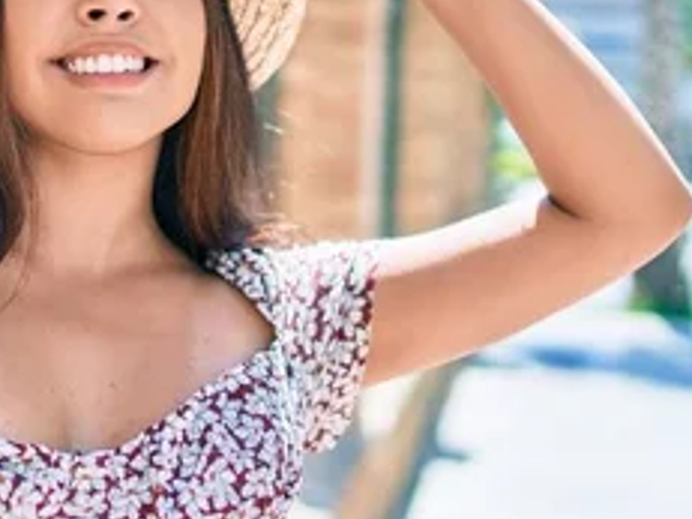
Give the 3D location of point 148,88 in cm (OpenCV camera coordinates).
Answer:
(-21, -18, 178)

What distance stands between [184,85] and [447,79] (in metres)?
11.7

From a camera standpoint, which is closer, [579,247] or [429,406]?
[579,247]

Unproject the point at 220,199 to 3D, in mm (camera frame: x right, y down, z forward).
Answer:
(-154, -73, 2060)

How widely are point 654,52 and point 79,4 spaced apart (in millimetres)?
16131

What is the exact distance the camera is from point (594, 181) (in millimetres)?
2041

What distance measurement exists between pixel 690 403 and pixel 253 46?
8.80 meters

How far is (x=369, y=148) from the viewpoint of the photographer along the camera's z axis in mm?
7285

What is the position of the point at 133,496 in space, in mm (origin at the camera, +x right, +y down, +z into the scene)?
(-204, 227, 1609)

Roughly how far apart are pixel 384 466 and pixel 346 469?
909 millimetres

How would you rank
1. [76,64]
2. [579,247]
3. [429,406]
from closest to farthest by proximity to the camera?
[76,64] < [579,247] < [429,406]

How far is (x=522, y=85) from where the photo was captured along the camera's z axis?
2.01 metres

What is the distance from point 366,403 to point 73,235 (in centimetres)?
508

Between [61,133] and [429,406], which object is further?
[429,406]

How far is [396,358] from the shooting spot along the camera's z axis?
208cm

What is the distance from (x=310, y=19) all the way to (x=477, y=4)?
483 cm

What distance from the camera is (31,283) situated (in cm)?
182

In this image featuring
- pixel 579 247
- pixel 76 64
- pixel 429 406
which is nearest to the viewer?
pixel 76 64

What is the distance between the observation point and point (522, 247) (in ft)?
6.85

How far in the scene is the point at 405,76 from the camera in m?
9.90

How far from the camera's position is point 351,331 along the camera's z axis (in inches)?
79.3

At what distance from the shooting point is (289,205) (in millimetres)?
6484
